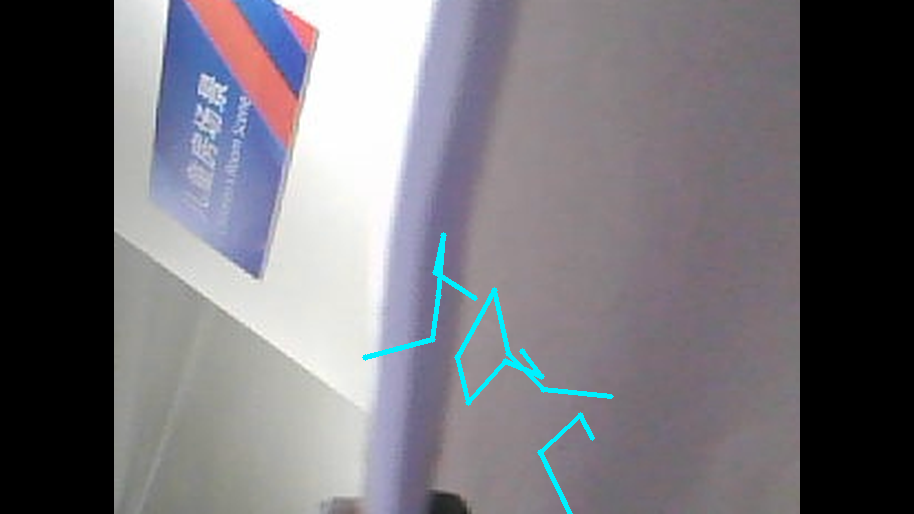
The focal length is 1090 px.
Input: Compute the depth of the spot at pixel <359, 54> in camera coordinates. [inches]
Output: 66.5 in
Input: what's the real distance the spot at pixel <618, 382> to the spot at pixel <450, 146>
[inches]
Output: 2.1 in
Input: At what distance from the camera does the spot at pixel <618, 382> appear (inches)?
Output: 7.9 in
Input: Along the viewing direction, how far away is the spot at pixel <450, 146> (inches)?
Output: 8.1 in
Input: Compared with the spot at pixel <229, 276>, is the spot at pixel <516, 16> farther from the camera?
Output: no
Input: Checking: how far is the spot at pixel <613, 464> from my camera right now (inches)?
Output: 8.2 in
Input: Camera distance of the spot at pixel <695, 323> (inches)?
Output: 7.9 in
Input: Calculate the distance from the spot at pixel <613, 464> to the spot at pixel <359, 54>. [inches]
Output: 60.3 in
